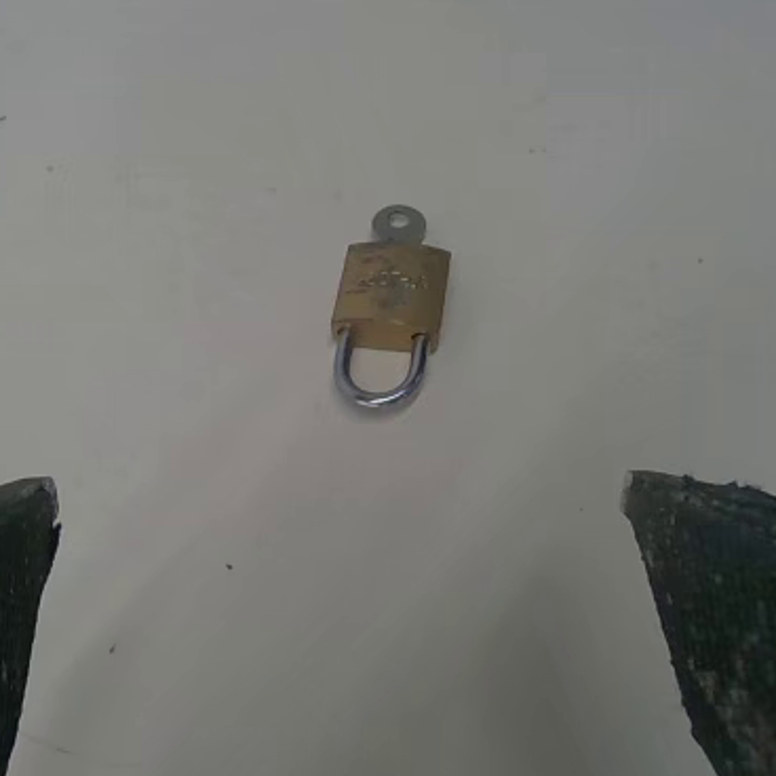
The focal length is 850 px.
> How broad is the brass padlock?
0.022 meters
